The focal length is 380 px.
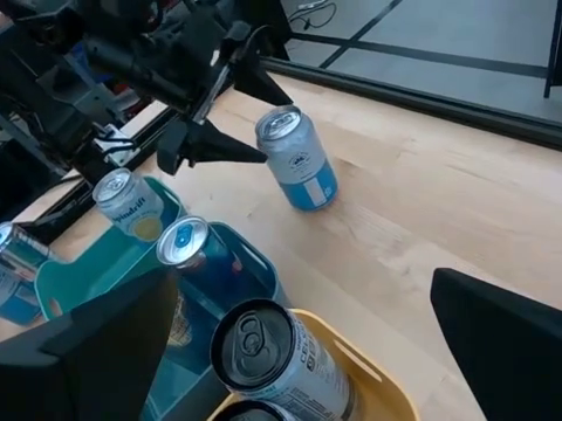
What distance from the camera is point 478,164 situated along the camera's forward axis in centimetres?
42.1

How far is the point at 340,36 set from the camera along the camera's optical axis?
8.300ft

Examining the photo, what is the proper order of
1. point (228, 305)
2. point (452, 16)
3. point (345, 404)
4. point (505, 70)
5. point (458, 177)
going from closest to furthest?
point (345, 404), point (228, 305), point (458, 177), point (505, 70), point (452, 16)

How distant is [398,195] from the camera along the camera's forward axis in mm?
437

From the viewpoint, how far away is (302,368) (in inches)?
8.18

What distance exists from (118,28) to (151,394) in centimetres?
36.6

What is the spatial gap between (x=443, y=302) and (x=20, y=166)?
10.528ft

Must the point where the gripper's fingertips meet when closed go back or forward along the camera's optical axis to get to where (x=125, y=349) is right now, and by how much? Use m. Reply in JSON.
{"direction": "back", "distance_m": 0.034}

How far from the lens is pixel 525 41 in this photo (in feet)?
5.92

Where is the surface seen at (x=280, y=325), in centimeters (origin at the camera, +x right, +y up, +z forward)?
(0.0, -6.6, 21.5)

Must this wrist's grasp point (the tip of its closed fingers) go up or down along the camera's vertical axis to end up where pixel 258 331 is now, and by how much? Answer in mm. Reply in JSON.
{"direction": "down", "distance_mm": 50}

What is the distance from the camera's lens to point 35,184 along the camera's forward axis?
2.71 m

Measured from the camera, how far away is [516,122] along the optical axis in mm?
415

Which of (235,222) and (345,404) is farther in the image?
(235,222)

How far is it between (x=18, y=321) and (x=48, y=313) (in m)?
0.16

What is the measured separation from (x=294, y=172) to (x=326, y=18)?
275.4cm

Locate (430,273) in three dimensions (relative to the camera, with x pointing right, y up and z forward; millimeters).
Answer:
(143, -60, 366)

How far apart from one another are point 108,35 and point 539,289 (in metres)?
0.44

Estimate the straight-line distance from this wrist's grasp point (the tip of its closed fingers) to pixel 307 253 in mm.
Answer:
331

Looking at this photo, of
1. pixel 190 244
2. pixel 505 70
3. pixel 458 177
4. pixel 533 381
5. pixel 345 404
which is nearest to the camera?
pixel 533 381

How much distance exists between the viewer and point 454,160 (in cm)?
43.6

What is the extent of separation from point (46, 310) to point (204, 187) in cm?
27.0

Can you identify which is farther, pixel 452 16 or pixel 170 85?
pixel 452 16

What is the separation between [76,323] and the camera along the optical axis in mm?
67

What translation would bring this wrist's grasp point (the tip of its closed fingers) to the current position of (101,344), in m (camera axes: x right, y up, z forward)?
(-0.040, -0.005, -0.043)

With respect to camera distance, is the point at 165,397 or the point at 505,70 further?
the point at 505,70

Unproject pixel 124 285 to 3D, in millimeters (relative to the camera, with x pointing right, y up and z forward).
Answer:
(-37, -18, 88)
